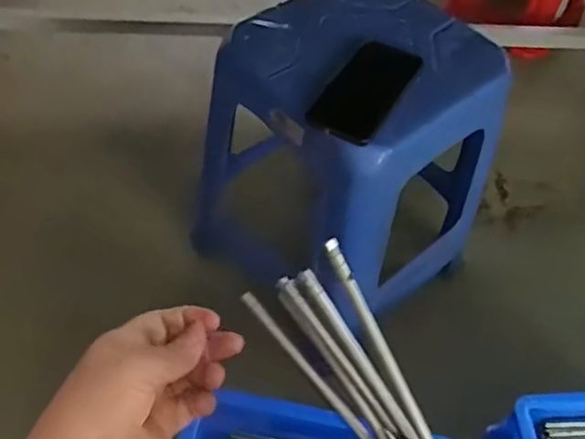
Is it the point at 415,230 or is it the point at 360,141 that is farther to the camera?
the point at 415,230

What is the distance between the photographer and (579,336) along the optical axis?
1.407m

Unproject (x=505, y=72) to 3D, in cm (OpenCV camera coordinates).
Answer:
(25.1, -17.3, 71.7)

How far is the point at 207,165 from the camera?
89.8cm

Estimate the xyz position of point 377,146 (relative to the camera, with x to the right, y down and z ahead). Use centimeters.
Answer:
(9.0, -7.7, 64.6)

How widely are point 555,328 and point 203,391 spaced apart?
1.264 m

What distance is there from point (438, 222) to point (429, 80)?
0.443 m

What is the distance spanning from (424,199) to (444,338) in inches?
25.06

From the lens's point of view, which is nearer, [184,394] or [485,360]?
[184,394]

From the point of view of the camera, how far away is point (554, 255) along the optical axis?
1.466 meters

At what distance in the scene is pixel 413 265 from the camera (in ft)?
2.888

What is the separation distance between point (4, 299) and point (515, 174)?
130.1 cm

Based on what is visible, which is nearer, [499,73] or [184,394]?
[184,394]

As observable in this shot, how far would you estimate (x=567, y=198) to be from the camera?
1450 millimetres

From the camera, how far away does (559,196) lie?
1472mm

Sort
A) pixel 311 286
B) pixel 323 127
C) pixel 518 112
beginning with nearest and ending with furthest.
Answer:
1. pixel 311 286
2. pixel 323 127
3. pixel 518 112

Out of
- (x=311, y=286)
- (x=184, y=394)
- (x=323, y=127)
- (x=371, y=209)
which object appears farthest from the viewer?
(x=371, y=209)

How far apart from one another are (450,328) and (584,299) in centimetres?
34.3

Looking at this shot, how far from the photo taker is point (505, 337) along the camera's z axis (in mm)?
1528

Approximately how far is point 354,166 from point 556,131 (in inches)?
39.06

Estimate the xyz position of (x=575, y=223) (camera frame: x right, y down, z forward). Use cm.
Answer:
(66.9, 1.0, 143.5)

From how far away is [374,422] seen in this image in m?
0.363

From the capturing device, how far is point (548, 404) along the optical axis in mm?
746
